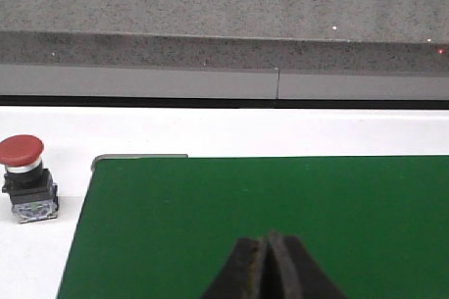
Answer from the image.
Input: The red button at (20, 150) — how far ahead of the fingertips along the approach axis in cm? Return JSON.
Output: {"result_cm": 28.9}
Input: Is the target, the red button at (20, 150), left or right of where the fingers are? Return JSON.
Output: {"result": "left"}
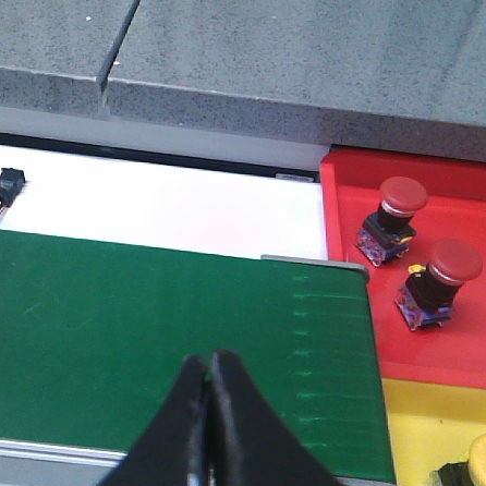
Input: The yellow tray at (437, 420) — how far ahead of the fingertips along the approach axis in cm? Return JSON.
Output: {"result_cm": 21.7}
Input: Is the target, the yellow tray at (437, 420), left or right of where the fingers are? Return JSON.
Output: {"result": "right"}
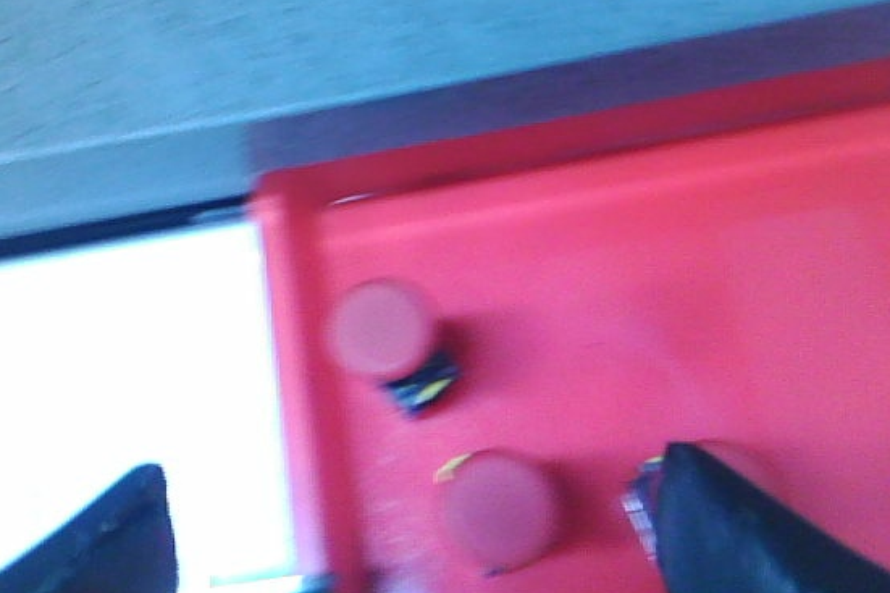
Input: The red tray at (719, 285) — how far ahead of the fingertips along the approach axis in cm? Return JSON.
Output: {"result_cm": 22.8}
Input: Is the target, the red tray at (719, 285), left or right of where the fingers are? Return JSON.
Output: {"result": "right"}
